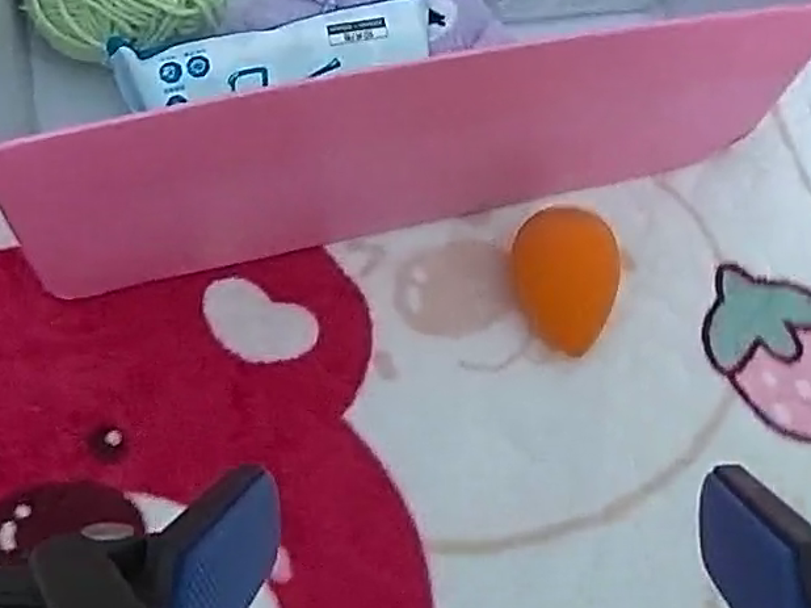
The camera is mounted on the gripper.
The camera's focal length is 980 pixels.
Q: If I poke the orange teardrop sponge on its left side, will it slide toward the centre of the photo?
A: no
Q: Sliding the orange teardrop sponge straight sideways out of the frame, which way is the longer trip, left or right?
A: left
